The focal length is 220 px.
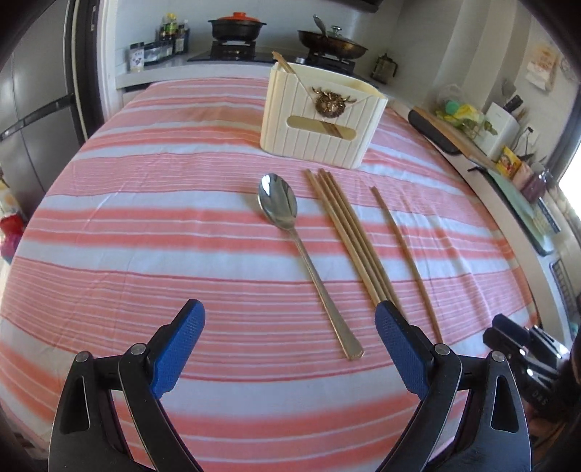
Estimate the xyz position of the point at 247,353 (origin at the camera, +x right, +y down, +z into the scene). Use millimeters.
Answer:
(-30, 82, 146)

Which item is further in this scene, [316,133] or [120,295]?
[316,133]

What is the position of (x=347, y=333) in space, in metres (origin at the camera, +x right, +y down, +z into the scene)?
(0.049, 0.077, 0.170)

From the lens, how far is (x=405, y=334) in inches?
3.03

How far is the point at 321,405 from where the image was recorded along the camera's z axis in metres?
0.129

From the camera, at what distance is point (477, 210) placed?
0.371 m

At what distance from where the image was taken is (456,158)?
0.451 meters

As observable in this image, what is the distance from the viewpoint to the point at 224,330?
6.06 inches

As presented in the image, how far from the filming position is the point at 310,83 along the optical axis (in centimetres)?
22.3

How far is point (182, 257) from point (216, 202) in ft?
0.246

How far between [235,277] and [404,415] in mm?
190

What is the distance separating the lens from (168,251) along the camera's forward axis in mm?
183

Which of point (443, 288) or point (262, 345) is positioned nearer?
point (262, 345)

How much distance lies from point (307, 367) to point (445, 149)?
0.646 meters

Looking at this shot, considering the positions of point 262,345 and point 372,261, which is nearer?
point 262,345

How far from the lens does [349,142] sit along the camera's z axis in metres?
0.286

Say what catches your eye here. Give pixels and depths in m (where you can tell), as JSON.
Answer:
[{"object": "lidded pan", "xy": [332, 41]}, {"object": "black pot", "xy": [236, 27]}, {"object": "metal spoon", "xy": [277, 203], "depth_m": 0.228}, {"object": "cream ribbed utensil holder", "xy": [320, 120], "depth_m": 0.263}, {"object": "single chopstick", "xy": [408, 252], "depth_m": 0.240}, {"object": "pink striped tablecloth", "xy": [145, 225], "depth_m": 0.194}]

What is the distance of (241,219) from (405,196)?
253mm
